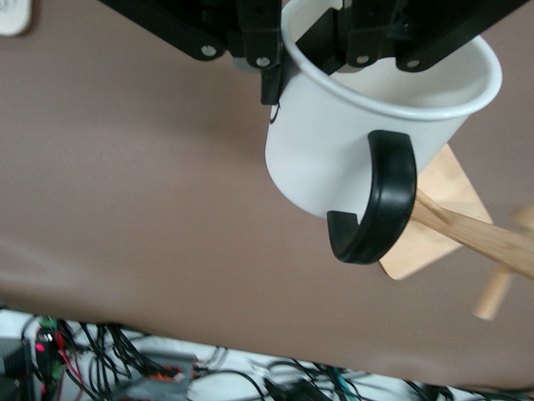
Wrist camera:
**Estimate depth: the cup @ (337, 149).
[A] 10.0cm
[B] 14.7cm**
[B]

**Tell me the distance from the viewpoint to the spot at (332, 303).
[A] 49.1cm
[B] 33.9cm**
[A]

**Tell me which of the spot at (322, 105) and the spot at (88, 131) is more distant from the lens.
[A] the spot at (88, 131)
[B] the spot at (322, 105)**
[A]

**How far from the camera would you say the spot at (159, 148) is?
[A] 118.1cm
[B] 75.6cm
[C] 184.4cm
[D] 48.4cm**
[D]

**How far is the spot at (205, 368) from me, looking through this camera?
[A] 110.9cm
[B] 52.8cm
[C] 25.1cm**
[B]

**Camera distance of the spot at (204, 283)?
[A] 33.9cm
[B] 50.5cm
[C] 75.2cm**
[B]

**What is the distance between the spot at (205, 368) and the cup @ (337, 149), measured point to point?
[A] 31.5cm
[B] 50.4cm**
[B]

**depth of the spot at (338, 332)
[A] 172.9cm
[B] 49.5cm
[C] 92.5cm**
[B]

